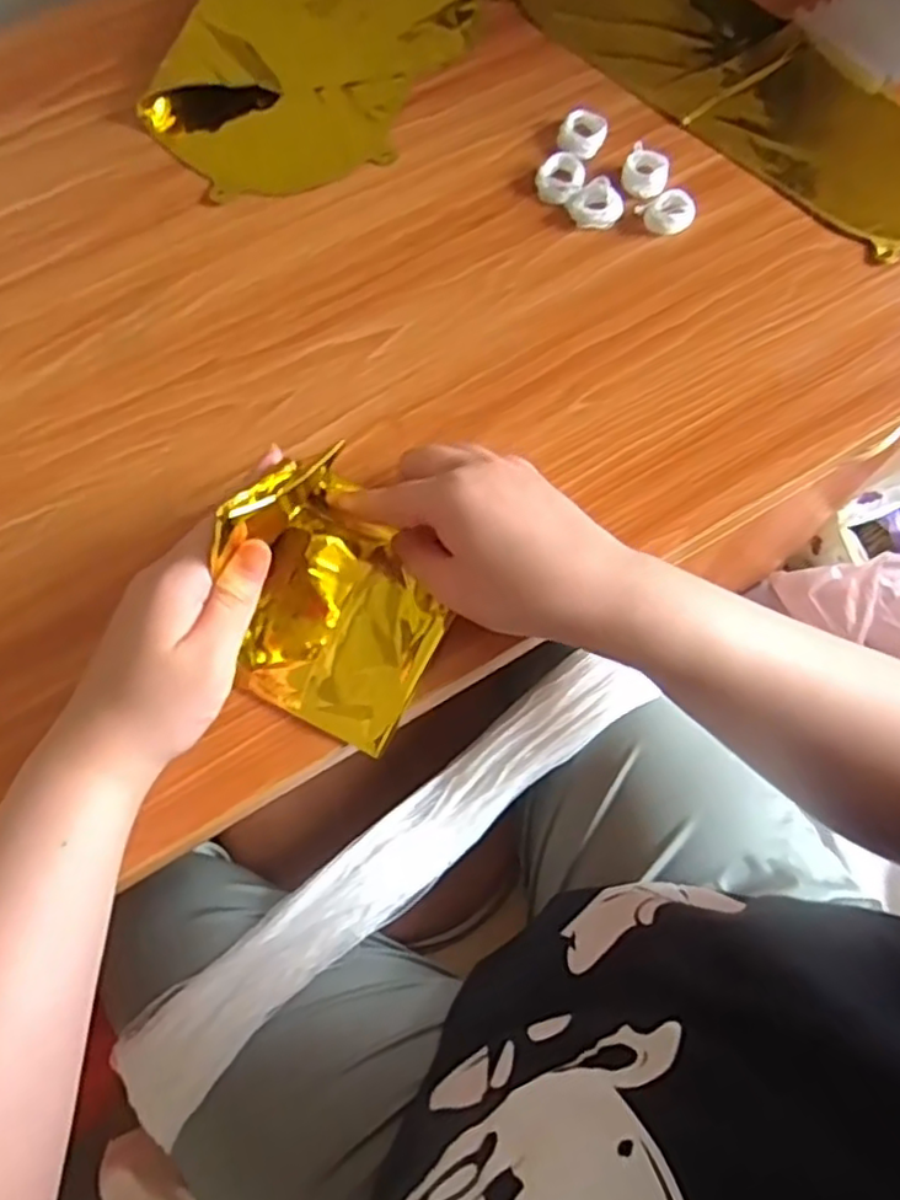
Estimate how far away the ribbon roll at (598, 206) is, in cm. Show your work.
Edge pixels: (573, 223), (618, 190)
Actual span ≈ 3.4 cm
Span in the image = √((618 - 573)² + (223 - 190)²) = 56 px
Focal length ≈ 790 px
Distance from the camera = focal length · actual span / span in the image = 790 · 3.4 / 56 = 48.0 cm
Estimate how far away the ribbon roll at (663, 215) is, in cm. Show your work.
Edge pixels: (645, 229), (693, 199)
Actual span ≈ 3.5 cm
Span in the image = √((693 - 645)² + (229 - 199)²) = 57 px
Distance from the camera = focal length · actual span / span in the image = 790 · 3.5 / 57 = 48.5 cm
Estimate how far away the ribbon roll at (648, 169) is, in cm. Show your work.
Edge pixels: (657, 151), (633, 199)
Actual span ≈ 3.3 cm
Span in the image = √((657 - 633)² + (199 - 151)²) = 54 px
Distance from the camera = focal length · actual span / span in the image = 790 · 3.3 / 54 = 48.3 cm
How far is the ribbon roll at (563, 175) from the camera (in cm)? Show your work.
Edge pixels: (560, 151), (560, 206)
Actual span ≈ 3.4 cm
Span in the image = 206 - 151 = 55 px
Distance from the camera = focal length · actual span / span in the image = 790 · 3.4 / 55 = 48.8 cm
